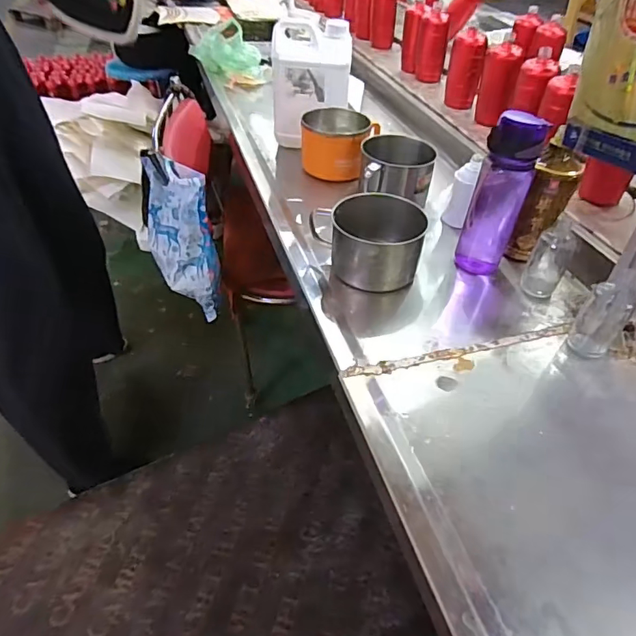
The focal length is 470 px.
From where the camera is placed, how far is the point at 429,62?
130.2 centimetres

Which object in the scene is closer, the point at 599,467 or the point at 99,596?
the point at 599,467

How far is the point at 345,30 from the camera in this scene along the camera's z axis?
2.899 ft

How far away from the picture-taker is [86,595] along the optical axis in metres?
0.91

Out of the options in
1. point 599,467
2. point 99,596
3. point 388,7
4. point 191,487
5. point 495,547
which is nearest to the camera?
point 495,547

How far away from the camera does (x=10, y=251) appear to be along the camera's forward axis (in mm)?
851

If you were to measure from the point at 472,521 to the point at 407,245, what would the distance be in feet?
1.21

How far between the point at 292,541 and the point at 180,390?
58.4 cm

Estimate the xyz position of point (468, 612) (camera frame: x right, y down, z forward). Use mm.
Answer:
(122, 236, 370)

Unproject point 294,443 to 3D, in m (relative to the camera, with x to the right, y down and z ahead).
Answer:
(-0.052, 0.308, 1.163)

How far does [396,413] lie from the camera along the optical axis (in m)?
0.52

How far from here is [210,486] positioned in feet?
3.46

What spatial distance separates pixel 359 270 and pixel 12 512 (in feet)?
3.28

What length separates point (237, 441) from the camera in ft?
3.77

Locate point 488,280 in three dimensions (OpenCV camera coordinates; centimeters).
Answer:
(26.8, -5.9, 71.7)

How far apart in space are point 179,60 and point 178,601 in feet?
6.30

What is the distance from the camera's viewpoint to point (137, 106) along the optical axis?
5.648 feet

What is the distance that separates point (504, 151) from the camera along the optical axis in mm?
597

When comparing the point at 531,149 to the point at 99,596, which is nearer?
the point at 531,149

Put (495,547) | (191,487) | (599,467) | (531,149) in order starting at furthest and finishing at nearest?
(191,487) > (531,149) > (599,467) > (495,547)

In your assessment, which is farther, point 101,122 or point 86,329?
point 101,122

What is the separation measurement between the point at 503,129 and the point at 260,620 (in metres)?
0.91

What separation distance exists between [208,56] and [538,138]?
3.442ft
